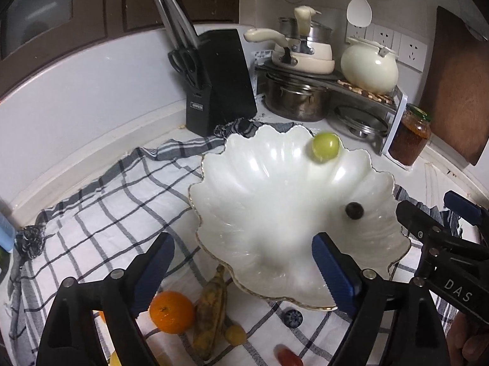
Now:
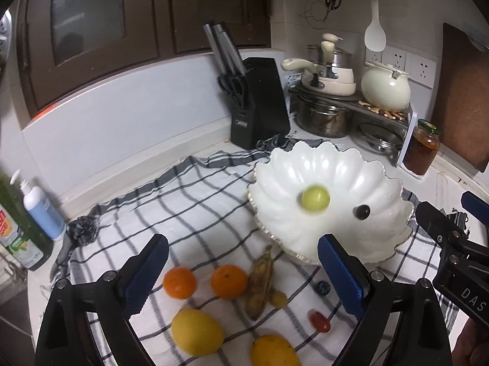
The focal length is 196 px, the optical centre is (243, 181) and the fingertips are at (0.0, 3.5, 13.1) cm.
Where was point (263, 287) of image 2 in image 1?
[212, 322]
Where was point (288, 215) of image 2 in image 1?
[247, 220]
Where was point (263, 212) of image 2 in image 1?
[211, 217]
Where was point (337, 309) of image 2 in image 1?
[311, 342]
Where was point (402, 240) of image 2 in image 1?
[403, 254]
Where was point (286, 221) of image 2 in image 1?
[244, 228]
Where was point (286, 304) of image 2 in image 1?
[245, 339]
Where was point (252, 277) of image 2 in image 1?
[199, 308]
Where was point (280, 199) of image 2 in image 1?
[237, 199]
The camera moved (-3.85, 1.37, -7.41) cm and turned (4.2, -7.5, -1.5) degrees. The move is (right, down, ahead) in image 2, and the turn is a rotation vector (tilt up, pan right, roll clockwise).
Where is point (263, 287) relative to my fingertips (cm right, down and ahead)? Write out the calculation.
Same point in image 1: (212, 322)
Lens distortion: too large to triangulate
Estimated depth ≈ 21.4 cm
Right of the camera ≈ 2.5 cm
Down from the camera ≈ 13.1 cm
From the fingertips = (right, down, depth) - fingertips = (2.5, 13.1, 21.4) - (0.0, 3.5, 13.1) = (2.5, 9.6, 8.3) cm
Between the fingers? no
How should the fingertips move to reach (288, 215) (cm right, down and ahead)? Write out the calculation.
Same point in image 1: (247, 220)
Lens distortion: small
Without the rotation = (247, 220) rotated by (-4.2, 7.5, 1.5) degrees = (272, 236)
Parallax in y = 236 - 215 = 21 px
Pixels from centre = 236 - 181 = 55 px
Depth = (focal length · move down - pixels from centre · move ahead) / parallax = (196 · 1.37 - 55 · (-7.41)) / 21 = (268.52 - (-407.55)) / 21 = 676.07 / 21 = 32.2 cm
Right of the camera ≈ 7.7 cm
Down from the camera ≈ 5.8 cm
From the fingertips = (right, down, depth) - fingertips = (7.7, 5.8, 32.2) - (0.0, 3.5, 13.1) = (7.7, 2.3, 19.1) cm
Between the fingers? no
